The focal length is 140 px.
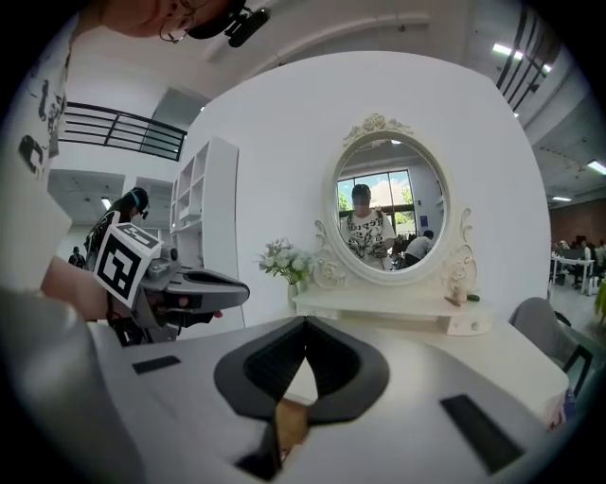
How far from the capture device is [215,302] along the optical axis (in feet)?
0.517

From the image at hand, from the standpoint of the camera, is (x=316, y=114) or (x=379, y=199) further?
(x=316, y=114)

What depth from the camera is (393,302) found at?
1.431 ft

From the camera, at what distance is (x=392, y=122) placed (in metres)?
0.430

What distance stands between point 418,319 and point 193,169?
1675 mm

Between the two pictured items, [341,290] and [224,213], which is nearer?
[341,290]

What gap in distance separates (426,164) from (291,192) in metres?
0.636

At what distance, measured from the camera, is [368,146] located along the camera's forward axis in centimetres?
53.4

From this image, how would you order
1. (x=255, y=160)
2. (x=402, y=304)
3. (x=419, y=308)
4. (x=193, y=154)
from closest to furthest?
(x=419, y=308) → (x=402, y=304) → (x=255, y=160) → (x=193, y=154)

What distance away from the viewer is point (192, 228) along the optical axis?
102.8 cm

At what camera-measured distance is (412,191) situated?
0.483 meters

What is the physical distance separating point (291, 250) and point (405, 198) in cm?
52.6

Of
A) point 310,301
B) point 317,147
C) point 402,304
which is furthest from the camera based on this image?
point 317,147

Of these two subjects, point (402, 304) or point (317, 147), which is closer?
point (402, 304)

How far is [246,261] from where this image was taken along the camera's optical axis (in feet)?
3.047

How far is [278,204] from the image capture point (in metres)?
0.765

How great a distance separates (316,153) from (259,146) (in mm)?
488

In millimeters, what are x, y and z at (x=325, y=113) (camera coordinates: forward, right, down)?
(610, 108, -703)

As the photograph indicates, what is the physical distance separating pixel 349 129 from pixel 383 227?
0.464 meters

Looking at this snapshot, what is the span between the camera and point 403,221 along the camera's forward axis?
506mm

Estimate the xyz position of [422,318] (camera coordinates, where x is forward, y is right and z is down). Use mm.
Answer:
(409, 438, 275)

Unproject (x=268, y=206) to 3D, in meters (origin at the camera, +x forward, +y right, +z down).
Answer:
(0.808, -0.214, -0.221)

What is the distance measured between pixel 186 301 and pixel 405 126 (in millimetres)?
828
